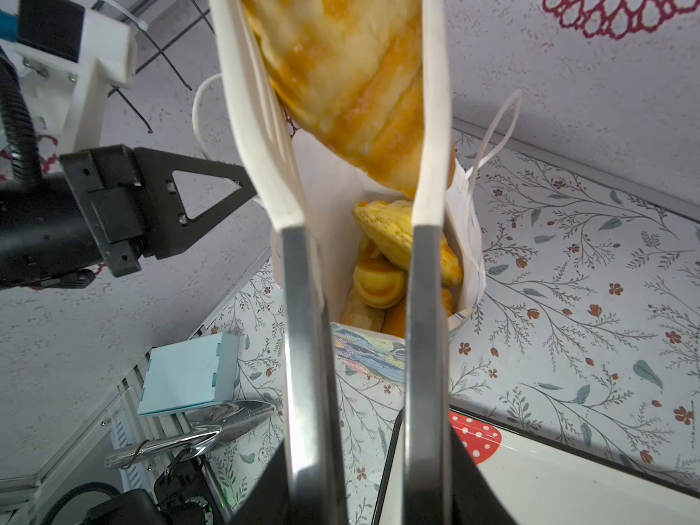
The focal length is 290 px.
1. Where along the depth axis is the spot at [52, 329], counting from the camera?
~49.6 cm
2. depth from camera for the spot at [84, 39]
~17.8 cm
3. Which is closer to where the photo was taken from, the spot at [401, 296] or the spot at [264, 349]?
the spot at [401, 296]
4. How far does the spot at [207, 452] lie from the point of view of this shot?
~49.0 cm
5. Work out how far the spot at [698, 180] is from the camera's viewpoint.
~36.4 cm
